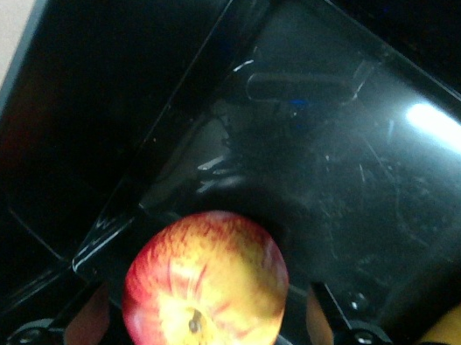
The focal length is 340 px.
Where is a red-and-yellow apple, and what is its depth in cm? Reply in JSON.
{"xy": [206, 287], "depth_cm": 12.9}
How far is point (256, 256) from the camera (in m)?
0.142
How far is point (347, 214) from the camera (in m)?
0.179
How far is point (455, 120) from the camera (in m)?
0.157
